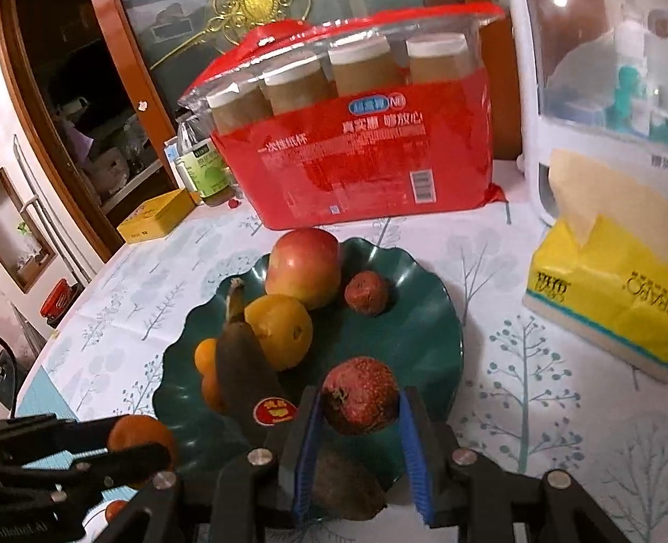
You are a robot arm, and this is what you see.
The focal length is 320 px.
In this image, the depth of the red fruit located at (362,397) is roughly 11.0 cm.
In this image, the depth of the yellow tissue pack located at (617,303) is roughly 13.8 cm.
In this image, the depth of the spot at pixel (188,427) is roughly 20.5 cm.
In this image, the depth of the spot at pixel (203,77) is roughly 28.7 cm.
